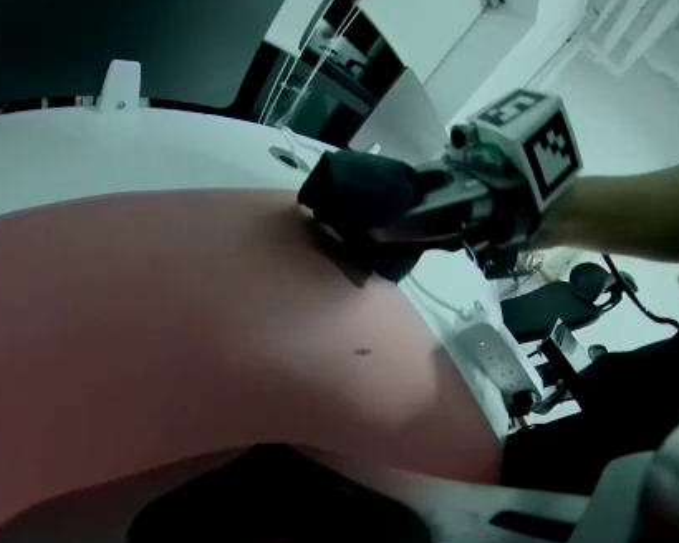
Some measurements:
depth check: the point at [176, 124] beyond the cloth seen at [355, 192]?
Yes.
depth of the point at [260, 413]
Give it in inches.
About 3.8 in.
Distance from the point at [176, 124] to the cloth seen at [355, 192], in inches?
About 9.2 in.
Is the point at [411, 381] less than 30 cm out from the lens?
Yes.
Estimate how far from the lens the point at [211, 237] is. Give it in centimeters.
About 15.0 cm.
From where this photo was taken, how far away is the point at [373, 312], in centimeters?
About 21.6 cm.
